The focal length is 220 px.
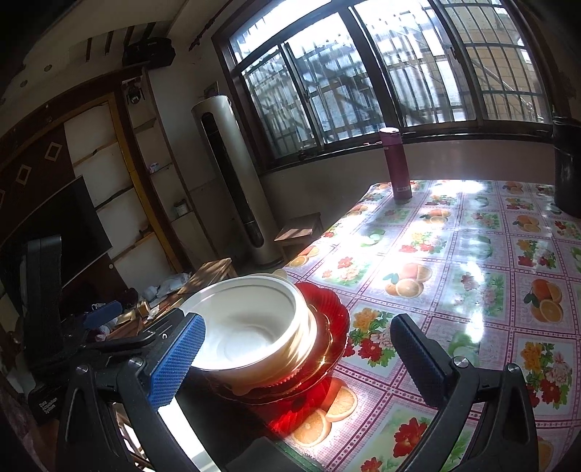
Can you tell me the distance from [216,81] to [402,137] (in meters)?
1.764

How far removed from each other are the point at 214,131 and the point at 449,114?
1812mm

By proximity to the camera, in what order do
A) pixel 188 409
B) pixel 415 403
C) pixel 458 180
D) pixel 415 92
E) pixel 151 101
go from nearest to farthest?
1. pixel 415 403
2. pixel 188 409
3. pixel 458 180
4. pixel 415 92
5. pixel 151 101

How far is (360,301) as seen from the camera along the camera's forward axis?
1.089ft

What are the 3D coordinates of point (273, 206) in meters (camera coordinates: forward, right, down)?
(2.239, -0.233, -0.442)

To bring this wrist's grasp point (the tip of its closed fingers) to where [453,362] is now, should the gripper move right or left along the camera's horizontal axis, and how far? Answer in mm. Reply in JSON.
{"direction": "right", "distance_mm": 59}

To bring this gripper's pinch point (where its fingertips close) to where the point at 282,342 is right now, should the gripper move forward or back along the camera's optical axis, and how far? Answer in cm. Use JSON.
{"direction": "forward", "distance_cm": 4.7}

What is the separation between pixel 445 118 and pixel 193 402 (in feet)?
5.616

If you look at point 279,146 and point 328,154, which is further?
point 279,146

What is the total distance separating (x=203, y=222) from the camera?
1.941 m

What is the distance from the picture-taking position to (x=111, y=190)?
4.530 ft

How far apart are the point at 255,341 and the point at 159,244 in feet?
6.328

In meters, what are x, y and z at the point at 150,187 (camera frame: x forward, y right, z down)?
(1.603, -1.275, -0.547)

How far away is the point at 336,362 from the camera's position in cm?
20.2

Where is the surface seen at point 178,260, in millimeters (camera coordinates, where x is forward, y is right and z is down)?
(1862, -1090, 100)

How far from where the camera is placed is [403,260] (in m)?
0.376

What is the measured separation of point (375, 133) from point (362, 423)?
5.444ft

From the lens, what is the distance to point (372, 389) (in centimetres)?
19.7

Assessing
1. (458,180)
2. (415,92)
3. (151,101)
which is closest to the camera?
(458,180)

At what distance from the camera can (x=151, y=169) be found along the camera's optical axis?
1544 millimetres

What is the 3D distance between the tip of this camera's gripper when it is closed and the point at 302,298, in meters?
0.107

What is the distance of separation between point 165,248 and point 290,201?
4.103 ft

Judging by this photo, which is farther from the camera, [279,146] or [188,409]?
[279,146]

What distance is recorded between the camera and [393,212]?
57.0cm

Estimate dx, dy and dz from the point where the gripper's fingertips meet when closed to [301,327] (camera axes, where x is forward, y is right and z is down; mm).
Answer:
(76, 4, 38)

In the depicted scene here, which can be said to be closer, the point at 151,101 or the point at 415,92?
the point at 415,92

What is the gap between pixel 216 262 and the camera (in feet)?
4.845
